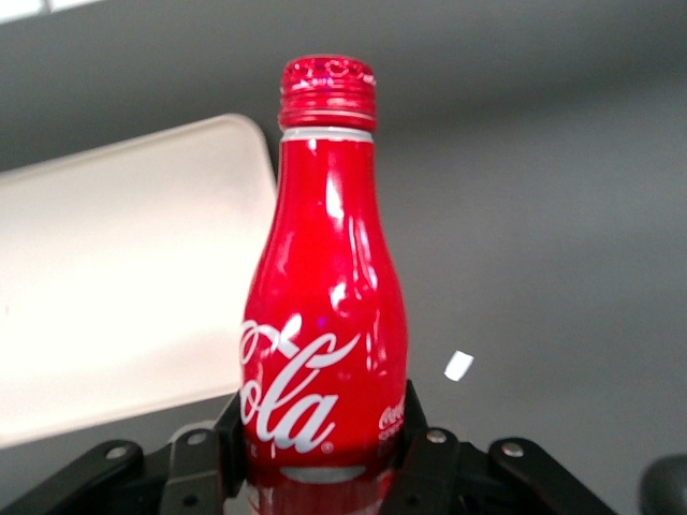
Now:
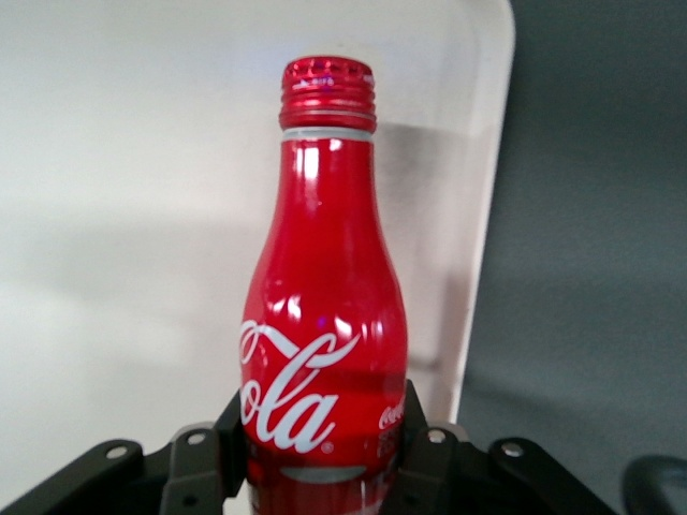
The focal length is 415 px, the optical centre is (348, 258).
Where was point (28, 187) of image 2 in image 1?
[95, 263]
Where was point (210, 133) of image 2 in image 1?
[162, 213]
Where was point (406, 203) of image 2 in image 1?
[249, 211]
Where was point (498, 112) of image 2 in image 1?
[268, 163]
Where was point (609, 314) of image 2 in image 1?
hidden
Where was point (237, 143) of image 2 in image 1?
[174, 213]
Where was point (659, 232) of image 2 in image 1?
hidden
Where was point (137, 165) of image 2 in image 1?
[137, 237]
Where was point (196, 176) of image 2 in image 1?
[162, 232]
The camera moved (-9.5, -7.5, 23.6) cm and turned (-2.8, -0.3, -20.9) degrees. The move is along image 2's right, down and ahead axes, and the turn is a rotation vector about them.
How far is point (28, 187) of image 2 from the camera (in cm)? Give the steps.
In image 1: (95, 263)
Lens distortion: small
Without the rotation = (95, 263) rotated by (2.8, 0.3, 20.9) degrees = (115, 153)
Shift in x = 115 - 28 = 87 px
Pixels from centre = 115 - 348 = -233 px
Depth = (focal length * move right - pixels from centre * move ahead) / shift = (415 * (-9.5) - (-233) * 23.6) / 87 = (-3942.5 - (-5498.8)) / 87 = 1556.3 / 87 = 17.9 cm
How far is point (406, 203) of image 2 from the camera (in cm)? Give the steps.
In image 1: (249, 211)
Lens distortion: small
Without the rotation = (249, 211) rotated by (2.8, 0.3, 20.9) degrees = (278, 159)
Shift in x = 278 - 406 = -128 px
Pixels from centre = 278 - 348 = -70 px
Depth = (focal length * move right - pixels from centre * move ahead) / shift = (415 * (-9.5) - (-70) * 23.6) / (-128) = (-3942.5 - (-1652)) / (-128) = -2290.5 / (-128) = 17.9 cm
